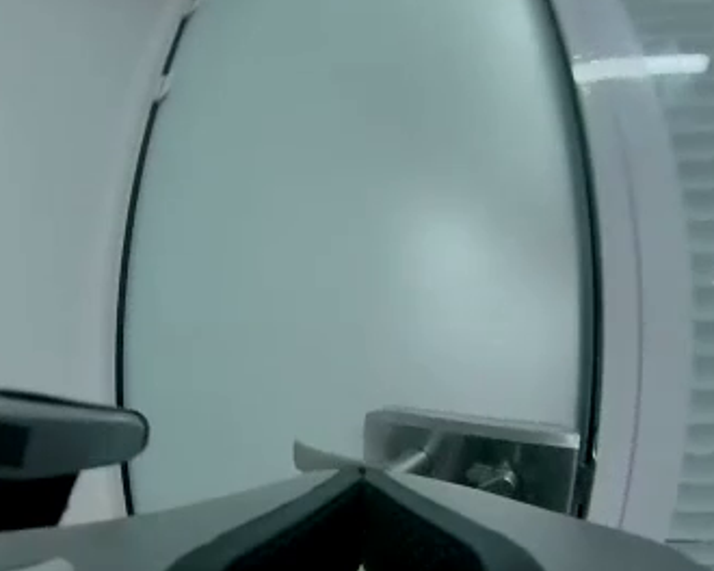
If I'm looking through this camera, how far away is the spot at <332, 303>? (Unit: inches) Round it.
12
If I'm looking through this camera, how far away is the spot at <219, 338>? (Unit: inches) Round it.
17
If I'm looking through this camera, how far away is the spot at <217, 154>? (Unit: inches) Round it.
20
